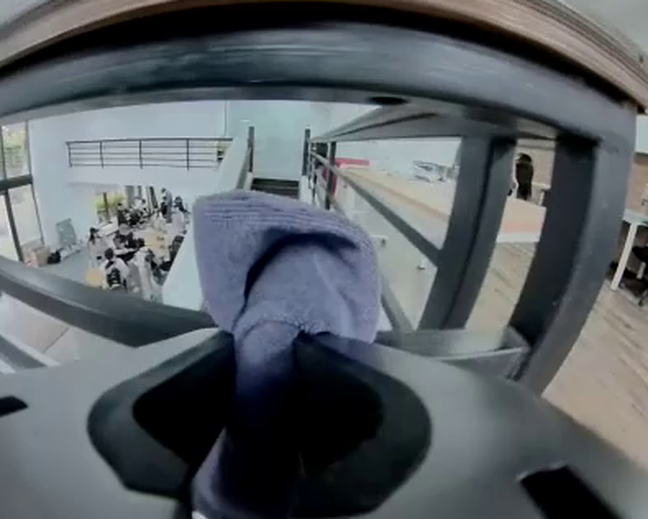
1. Checking: how far is point (x=104, y=174) from my camera right now?
549 cm.
2. what is distance of point (x=127, y=125) to the camera
506 cm.
3. I'd like the distance from the camera to point (x=150, y=293).
487 cm.
4. Is point (x=304, y=117) at a shallower depth than point (x=209, y=137)?
No.
5. What depth would a depth sensor at the camera report for point (x=299, y=130)?
705 cm.
6. From the camera, how far is point (x=69, y=209)?
565 cm.
7. how far apart point (x=150, y=293) and point (x=299, y=130)
628 cm.
